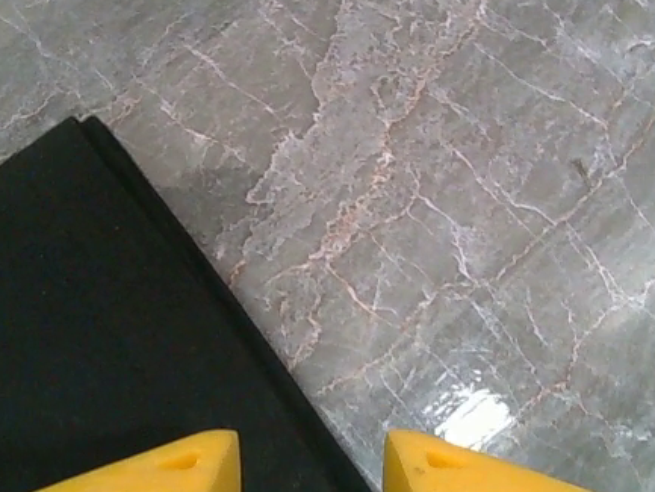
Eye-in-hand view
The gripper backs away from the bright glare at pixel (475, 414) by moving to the left.
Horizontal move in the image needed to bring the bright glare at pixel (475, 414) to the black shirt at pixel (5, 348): left.
